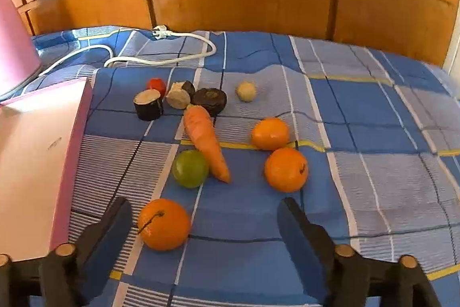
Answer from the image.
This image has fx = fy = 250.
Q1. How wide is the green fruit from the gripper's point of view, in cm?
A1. 3.2

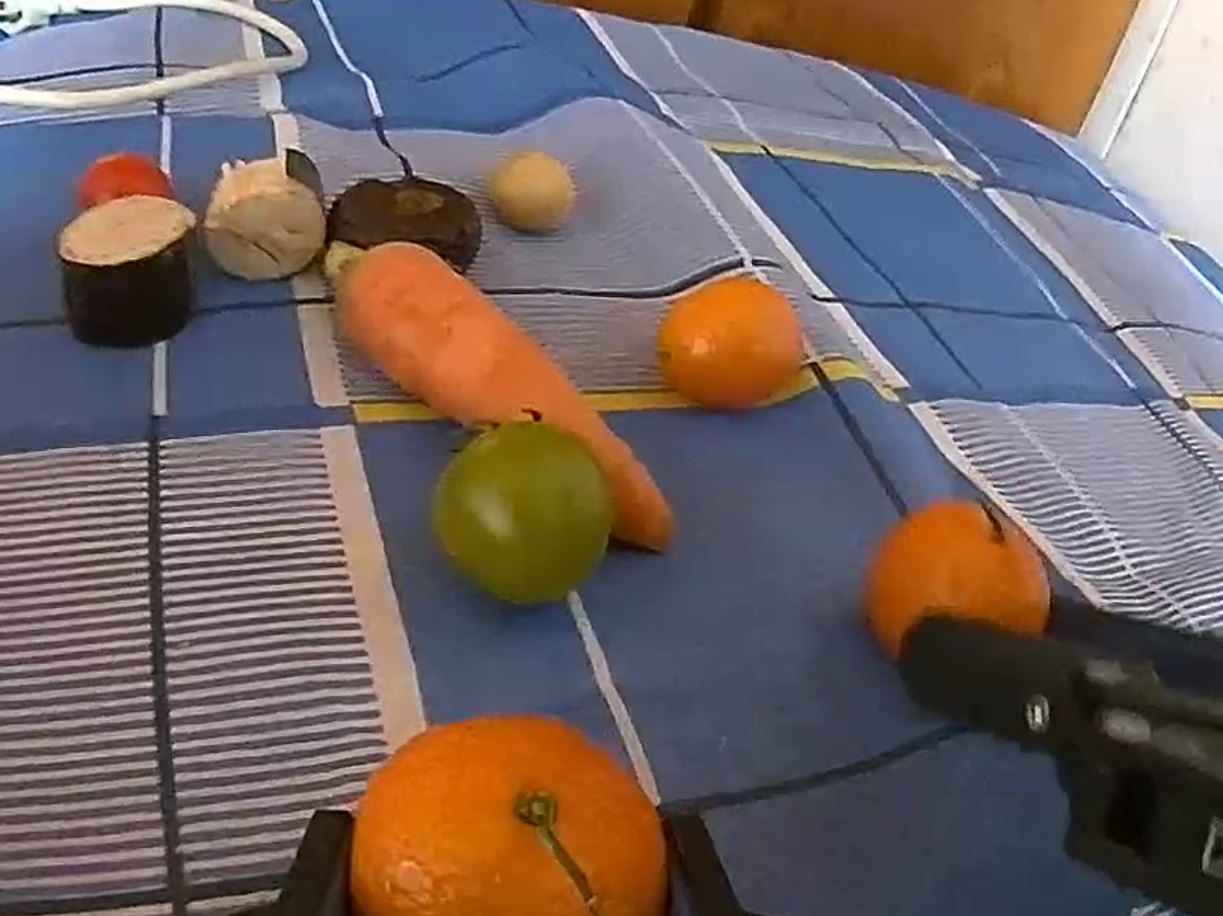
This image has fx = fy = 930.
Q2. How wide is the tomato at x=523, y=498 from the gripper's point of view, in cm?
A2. 3.2

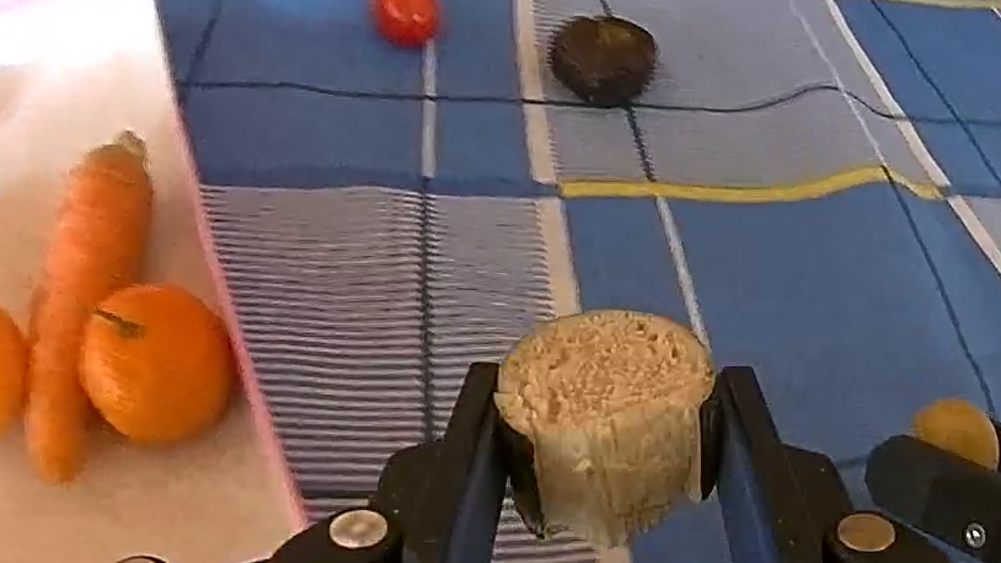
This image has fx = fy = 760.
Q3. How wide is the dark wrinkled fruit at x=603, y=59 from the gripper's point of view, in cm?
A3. 4.0

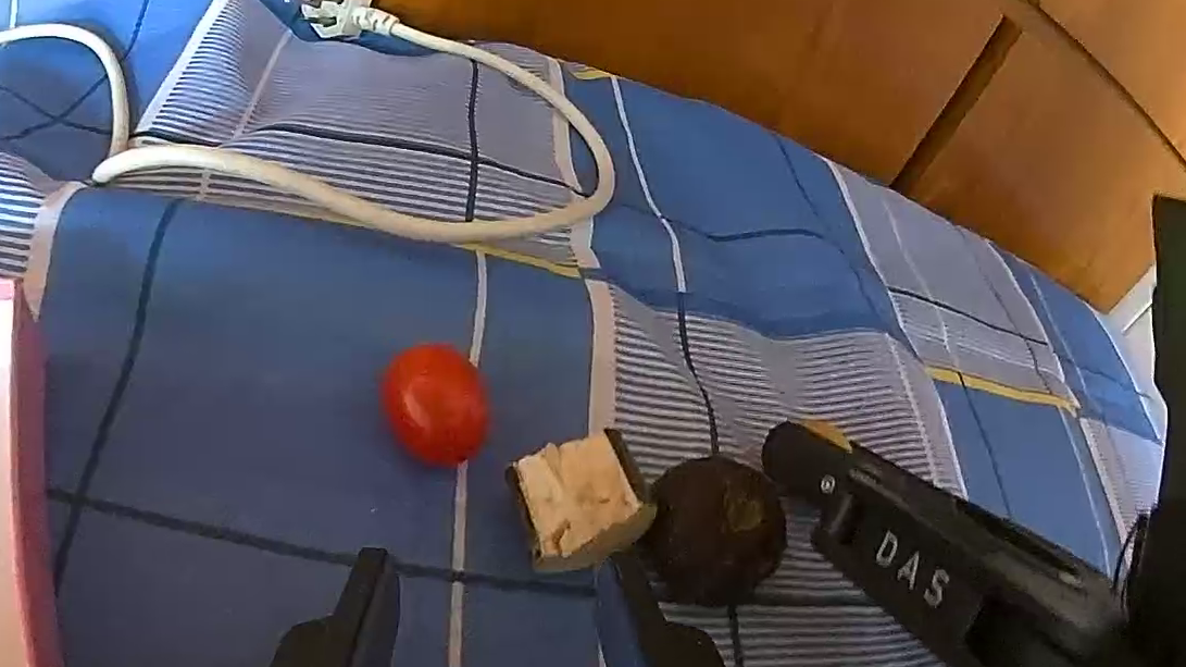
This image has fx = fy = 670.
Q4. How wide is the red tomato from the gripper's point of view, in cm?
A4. 2.5

